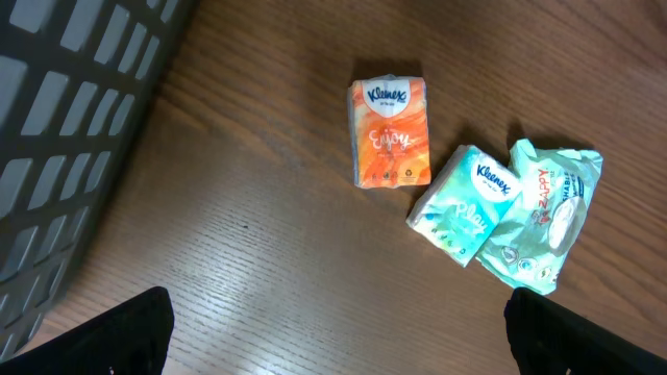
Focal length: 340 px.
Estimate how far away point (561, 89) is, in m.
0.268
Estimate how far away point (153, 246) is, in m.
0.254
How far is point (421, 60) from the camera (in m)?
0.257
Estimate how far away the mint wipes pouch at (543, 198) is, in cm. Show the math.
Physical size: about 10.8 cm
Endpoints: (515, 286), (559, 149)
Apparent size = sqrt((559 - 515)^2 + (286 - 149)^2) = 144 px
Depth = focal length * physical size / apparent size = 340 * 10.8 / 144 = 25.5 cm
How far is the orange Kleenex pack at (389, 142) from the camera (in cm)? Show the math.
Physical size: about 7.5 cm
Endpoints: (385, 76), (392, 186)
Apparent size = sqrt((392 - 385)^2 + (186 - 76)^2) = 110 px
Depth = focal length * physical size / apparent size = 340 * 7.5 / 110 = 23.2 cm
